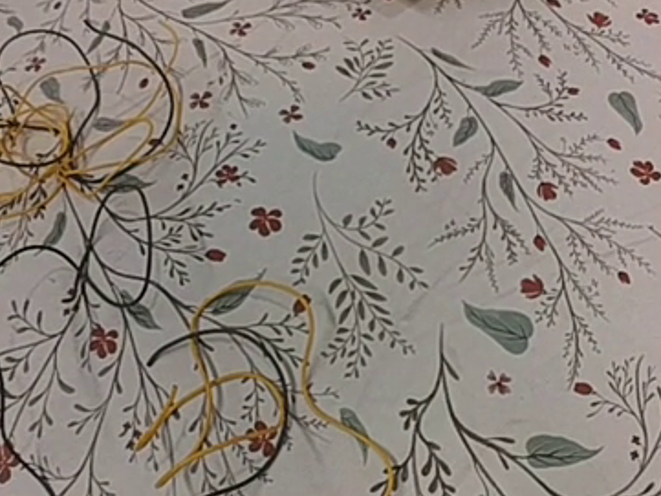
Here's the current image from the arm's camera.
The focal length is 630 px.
How much farther the point at (125, 332) is than the point at (574, 463) from the camera: 4.3 centimeters.
In this image, the depth of the point at (368, 315) is roughly 27.3 centimeters.
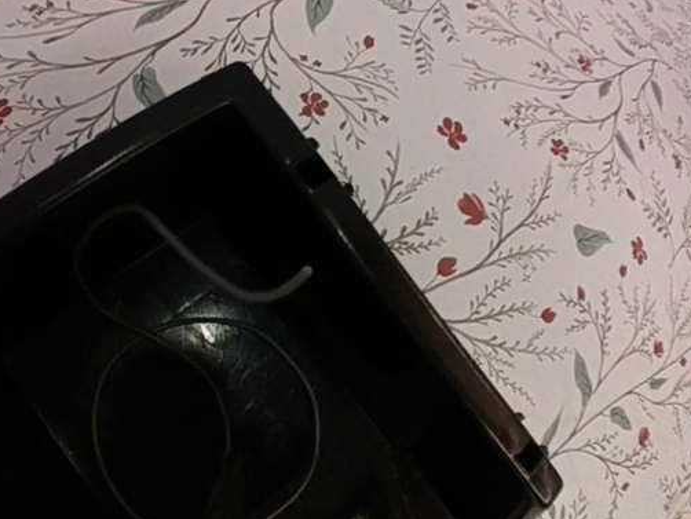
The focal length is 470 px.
How much farther the point at (636, 307) is than the point at (80, 320) from the camera: 9.2 centimeters.
In this image, the depth of the point at (278, 11) is roughly 20.9 centimeters.
